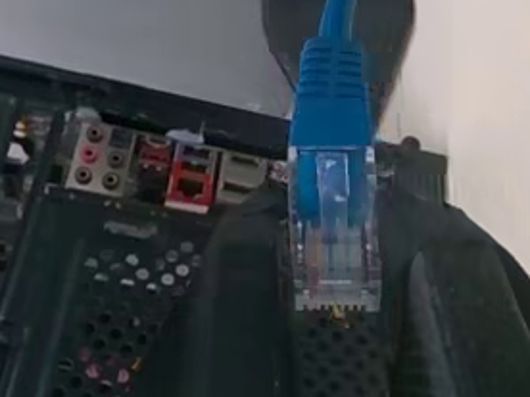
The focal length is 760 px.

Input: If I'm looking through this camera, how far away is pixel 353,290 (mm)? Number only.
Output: 85
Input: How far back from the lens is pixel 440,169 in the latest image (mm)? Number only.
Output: 376
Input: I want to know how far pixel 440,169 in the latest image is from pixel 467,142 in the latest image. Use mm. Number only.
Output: 22
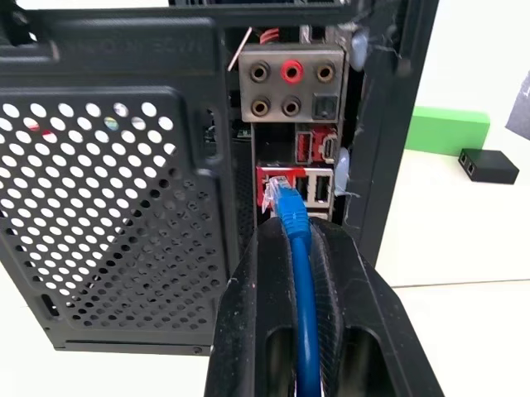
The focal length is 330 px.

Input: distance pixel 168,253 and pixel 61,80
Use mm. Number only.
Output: 89
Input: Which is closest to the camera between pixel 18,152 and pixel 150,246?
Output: pixel 18,152
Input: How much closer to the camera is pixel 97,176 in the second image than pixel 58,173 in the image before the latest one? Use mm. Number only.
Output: 178
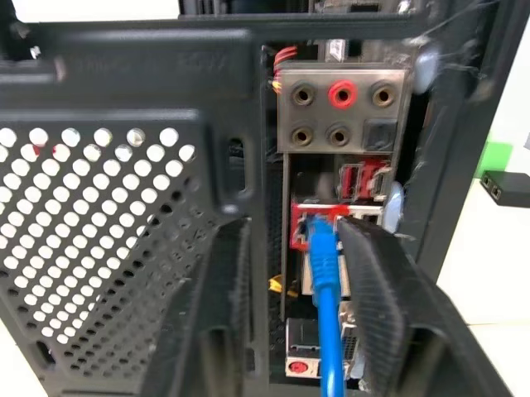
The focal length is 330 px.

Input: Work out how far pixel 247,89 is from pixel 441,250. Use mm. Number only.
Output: 95
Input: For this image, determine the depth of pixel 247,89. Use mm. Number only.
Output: 101
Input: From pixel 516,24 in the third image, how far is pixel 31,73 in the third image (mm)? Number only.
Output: 140
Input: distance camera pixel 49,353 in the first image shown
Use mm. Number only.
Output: 286
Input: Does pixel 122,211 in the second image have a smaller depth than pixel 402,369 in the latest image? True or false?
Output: False
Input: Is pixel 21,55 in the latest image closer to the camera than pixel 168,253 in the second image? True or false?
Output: True
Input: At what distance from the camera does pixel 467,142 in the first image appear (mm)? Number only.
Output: 360
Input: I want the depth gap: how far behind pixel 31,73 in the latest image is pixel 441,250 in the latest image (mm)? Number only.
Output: 26
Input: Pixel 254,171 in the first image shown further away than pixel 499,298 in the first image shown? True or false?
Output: True
